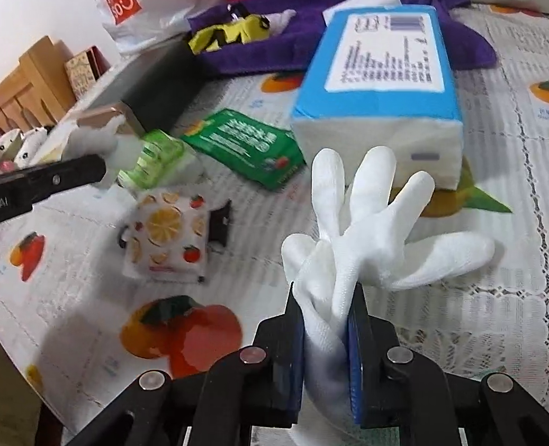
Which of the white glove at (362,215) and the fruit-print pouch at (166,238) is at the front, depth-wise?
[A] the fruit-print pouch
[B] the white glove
[B] the white glove
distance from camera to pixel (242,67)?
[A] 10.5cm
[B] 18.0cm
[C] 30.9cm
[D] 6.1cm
[C] 30.9cm
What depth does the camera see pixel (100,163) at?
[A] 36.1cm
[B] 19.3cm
[B] 19.3cm
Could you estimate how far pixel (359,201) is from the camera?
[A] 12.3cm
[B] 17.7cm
[A] 12.3cm
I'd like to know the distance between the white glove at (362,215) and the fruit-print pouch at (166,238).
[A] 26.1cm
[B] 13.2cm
[B] 13.2cm
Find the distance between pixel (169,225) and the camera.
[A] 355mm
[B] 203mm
[B] 203mm
